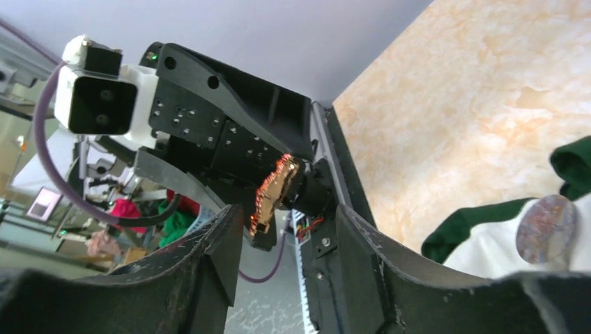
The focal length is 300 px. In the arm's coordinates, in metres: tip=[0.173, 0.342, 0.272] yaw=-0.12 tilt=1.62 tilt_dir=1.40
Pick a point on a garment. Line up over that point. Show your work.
Garment: at (485, 257)
Where the gripper would land: (287, 210)
Gap right in the image ~ 0.031 m
Gap up in the image ~ 0.027 m (measured parallel to the ground, though from here the point appears below the landing spot)
Image right, in the arm's axes = (cos(yaw), sin(yaw)) = (cos(-0.12), sin(-0.12)) = (0.993, -0.120)
Image up, in the arm's axes = (-sin(yaw), cos(yaw)) = (0.120, 0.993)
Move = gap right * image right + gap up * image up = 0.031 * (0.993, -0.120) + 0.027 * (0.120, 0.993) = (0.034, 0.023) m
Goal = tip + move = (0.173, 0.342) + (0.034, 0.023) = (0.207, 0.365) m
Distance to move = sqrt(0.034**2 + 0.023**2) = 0.041 m
Lined up to begin with (within 0.02 m)? 0.041 >= 0.02, so no
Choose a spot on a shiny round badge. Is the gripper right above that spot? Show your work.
Shiny round badge: at (546, 229)
Where the gripper would land: (287, 210)
Gap right in the image ~ 0.082 m
Gap up in the image ~ 0.005 m (measured parallel to the ground, though from here the point appears below the landing spot)
Image right, in the arm's axes = (cos(yaw), sin(yaw)) = (cos(-0.12), sin(-0.12)) = (0.993, -0.120)
Image up, in the arm's axes = (-sin(yaw), cos(yaw)) = (0.120, 0.993)
Move = gap right * image right + gap up * image up = 0.082 * (0.993, -0.120) + 0.005 * (0.120, 0.993) = (0.082, -0.005) m
Goal = tip + move = (0.173, 0.342) + (0.082, -0.005) = (0.255, 0.337) m
Distance to move = sqrt(0.082**2 + (-0.005)**2) = 0.082 m
Lined up (within 0.02 m)? 0.082 >= 0.02, so no
